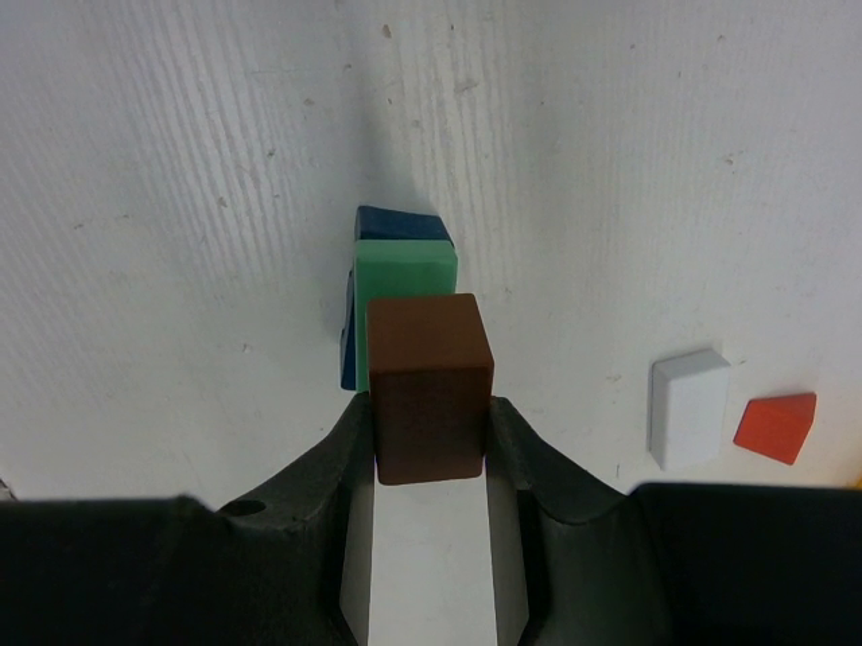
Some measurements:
Work out how far left or right the white block at x=690, y=384 is from the claw.
Options: left: 11.2 cm | right: 11.2 cm
=> right: 11.2 cm
how much further does the gripper need to advance to be level with the blue block at x=375, y=222
Options: 3.7 cm | 5.5 cm
=> 5.5 cm
Distance from the end of the fingers to the green block at x=393, y=268, please.
Options: 3.8 cm | 2.6 cm | 1.2 cm | 1.7 cm
=> 3.8 cm
Looking down the gripper's axis, how far ahead of the tips is the white block at x=690, y=384?
Options: 5.1 cm | 12.4 cm | 19.3 cm | 7.9 cm
=> 5.1 cm
teleop check: sideways distance from claw to the blue block at x=375, y=222?
Options: left: 2.0 cm | right: 2.0 cm
=> left: 2.0 cm
Please find the distance between the reddish-brown block at x=428, y=350 and the gripper's fingertips.
Options: 1.5 cm | 2.7 cm
=> 2.7 cm
